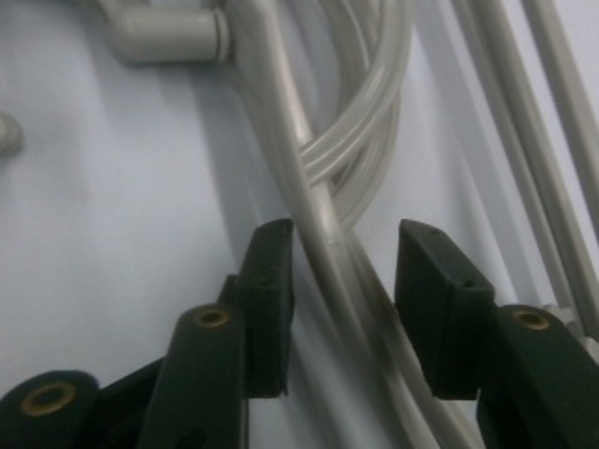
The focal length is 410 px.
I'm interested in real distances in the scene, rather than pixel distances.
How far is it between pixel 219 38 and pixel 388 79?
5.2 cm

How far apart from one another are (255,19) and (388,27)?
0.046m

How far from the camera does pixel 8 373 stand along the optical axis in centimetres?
9.5

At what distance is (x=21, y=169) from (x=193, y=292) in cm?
5.5

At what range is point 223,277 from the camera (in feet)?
0.381

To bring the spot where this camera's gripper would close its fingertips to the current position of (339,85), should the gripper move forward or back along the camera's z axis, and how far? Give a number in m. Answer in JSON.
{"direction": "forward", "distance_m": 0.032}

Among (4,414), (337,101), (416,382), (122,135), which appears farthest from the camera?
(337,101)

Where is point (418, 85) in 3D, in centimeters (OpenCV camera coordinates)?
(4.8, -5.6, 16.1)

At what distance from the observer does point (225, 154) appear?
0.416 ft

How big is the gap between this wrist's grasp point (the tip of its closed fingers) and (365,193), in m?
0.023

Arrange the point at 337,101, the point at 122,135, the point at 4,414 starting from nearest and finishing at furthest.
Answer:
the point at 4,414, the point at 122,135, the point at 337,101

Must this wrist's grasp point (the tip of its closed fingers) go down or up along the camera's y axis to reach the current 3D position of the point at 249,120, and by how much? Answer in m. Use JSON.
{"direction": "up", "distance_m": 0.040}

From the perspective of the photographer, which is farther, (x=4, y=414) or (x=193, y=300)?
(x=193, y=300)

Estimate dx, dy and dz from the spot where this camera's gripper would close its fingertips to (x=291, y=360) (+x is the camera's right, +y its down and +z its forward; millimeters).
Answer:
(-14, 32, 4)

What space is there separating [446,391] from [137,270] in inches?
3.19

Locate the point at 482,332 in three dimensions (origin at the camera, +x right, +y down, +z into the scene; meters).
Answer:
(0.033, 0.019, 0.072)

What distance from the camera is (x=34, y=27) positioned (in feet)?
0.388

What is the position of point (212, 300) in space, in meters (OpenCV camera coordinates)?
(-0.024, 0.021, 0.113)

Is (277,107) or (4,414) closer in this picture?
(4,414)

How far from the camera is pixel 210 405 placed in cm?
5.0

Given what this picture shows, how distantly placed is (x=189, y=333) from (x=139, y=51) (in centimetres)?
9.3

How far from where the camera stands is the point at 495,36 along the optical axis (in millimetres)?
160

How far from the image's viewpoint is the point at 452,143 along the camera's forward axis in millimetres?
159

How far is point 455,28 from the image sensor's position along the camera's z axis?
0.178 meters

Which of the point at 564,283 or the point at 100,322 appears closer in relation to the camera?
the point at 100,322

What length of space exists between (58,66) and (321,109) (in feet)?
0.265

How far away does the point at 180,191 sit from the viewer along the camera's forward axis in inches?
4.68
